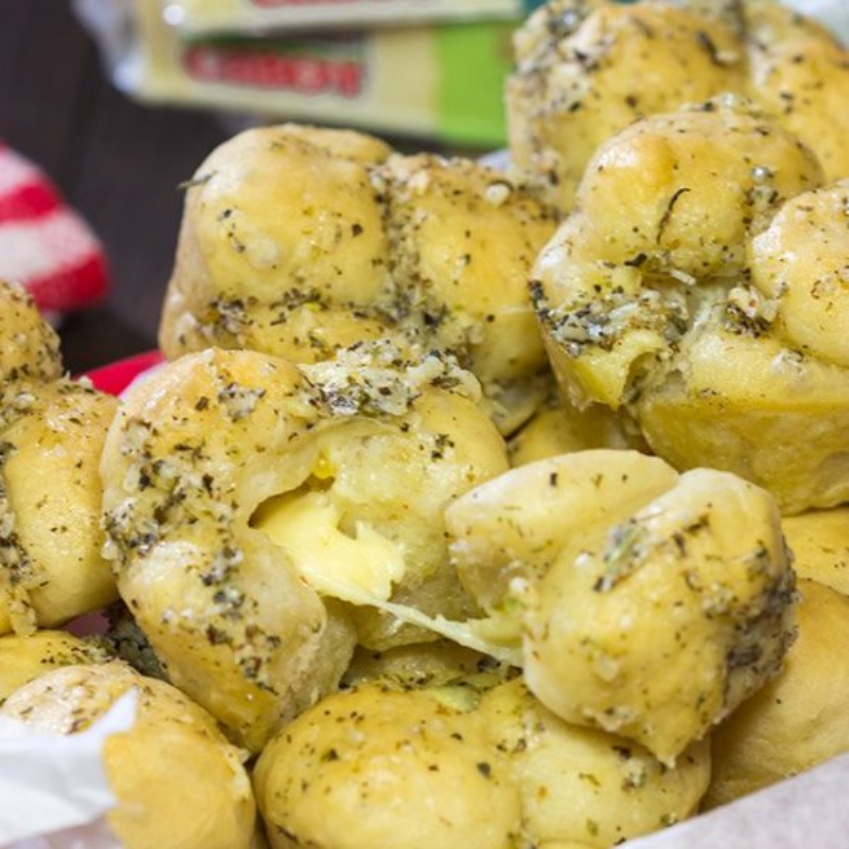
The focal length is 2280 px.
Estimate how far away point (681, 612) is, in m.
0.316
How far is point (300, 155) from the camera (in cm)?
39.6
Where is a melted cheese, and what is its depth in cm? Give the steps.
Pixel: (360, 567)
Opposite edges: (261, 508), (520, 662)
Span in the image = sqrt((520 - 261)^2 + (662 - 508)^2) = 301 px
Real span: about 4.6 cm
Depth = focal length * real span / span in the image = 2280 * 4.6 / 301 = 34.8 cm
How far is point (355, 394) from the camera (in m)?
0.349
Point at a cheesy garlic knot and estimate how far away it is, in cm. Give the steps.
Pixel: (287, 517)
Opposite edges: (148, 638), (466, 372)
Span in the image = sqrt((466 - 148)^2 + (638 - 372)^2) = 415 px
Real span: about 6.2 cm
Depth = focal length * real span / span in the image = 2280 * 6.2 / 415 = 34.1 cm
